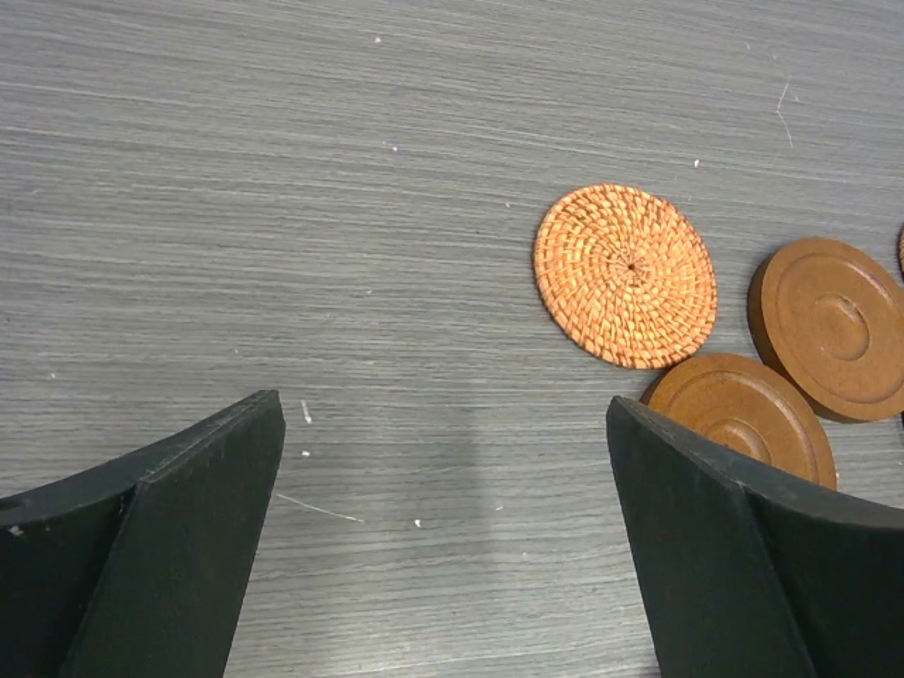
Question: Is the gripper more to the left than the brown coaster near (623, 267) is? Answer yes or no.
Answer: yes

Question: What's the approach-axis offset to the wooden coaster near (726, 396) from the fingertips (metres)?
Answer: 0.074 metres

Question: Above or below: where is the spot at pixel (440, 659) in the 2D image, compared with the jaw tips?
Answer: below

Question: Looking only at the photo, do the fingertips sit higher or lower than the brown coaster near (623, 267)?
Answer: lower

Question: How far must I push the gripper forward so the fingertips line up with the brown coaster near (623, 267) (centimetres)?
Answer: 13.5 centimetres

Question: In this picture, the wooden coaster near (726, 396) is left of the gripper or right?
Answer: right

